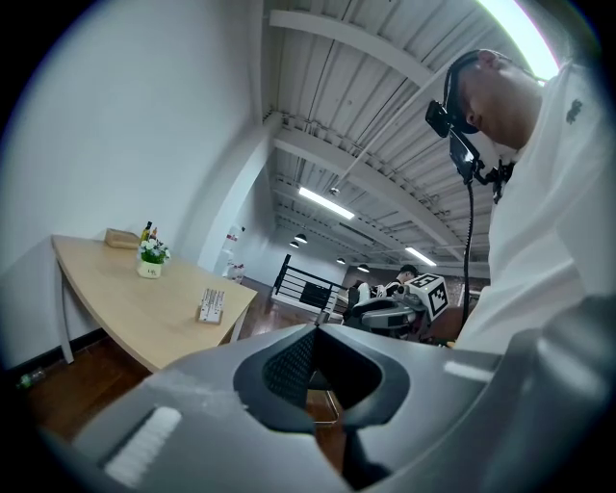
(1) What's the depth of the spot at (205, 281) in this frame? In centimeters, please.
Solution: That's 86.2 cm.
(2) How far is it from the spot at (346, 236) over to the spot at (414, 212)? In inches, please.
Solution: Best guess: 102.3 in.
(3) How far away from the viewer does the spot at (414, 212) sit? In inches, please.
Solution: I'd say 88.4 in.
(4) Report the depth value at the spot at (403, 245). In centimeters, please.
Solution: About 415.5 cm from the camera.
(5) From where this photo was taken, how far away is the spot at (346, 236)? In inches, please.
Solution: Around 186.8 in.
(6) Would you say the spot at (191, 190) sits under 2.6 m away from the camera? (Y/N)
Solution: Y.
